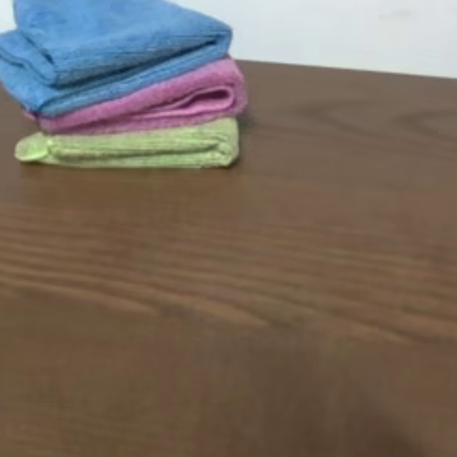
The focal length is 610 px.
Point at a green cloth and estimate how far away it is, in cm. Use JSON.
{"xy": [198, 146], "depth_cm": 43.2}
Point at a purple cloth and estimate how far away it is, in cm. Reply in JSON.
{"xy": [198, 97], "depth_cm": 45.1}
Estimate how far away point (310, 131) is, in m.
0.49
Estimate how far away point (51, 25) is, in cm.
42.3
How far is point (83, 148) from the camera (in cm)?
41.8
